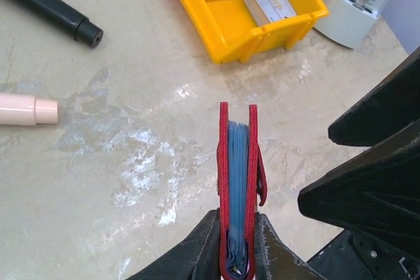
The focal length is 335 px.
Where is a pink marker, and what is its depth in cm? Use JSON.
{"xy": [16, 109], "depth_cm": 32.6}
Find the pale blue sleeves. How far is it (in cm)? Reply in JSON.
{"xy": [238, 162], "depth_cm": 13.8}
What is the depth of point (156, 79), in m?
0.426
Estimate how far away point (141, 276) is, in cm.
7.9
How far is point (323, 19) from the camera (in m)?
0.546
